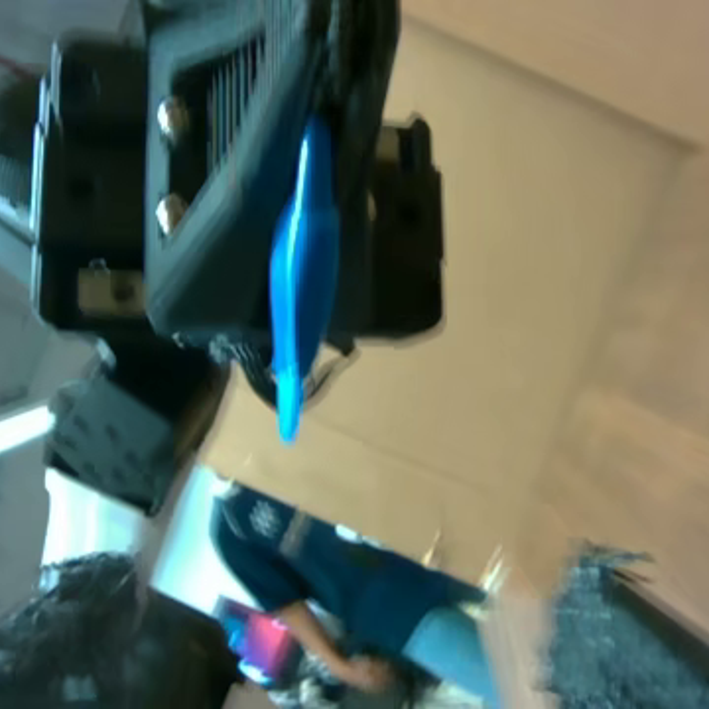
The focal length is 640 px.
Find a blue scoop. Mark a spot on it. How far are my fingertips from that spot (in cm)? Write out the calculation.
Where the fingertips would meet: pixel (355, 586), depth ≈ 9.5 cm
Blue scoop: pixel (308, 233), depth ≈ 11.3 cm
Ahead = object depth - fingertip depth = 11.3 - 9.5 = 1.8 cm
Right of the fingertips ≈ -0.8 cm
Down from the fingertips ≈ -5.6 cm
Distance = √(ahead² + right² + down²) = √(1.8² + (-0.8)² + (-5.6)²) = 5.9 cm
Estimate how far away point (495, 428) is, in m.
1.041
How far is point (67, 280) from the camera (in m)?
0.161
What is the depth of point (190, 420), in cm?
26.4
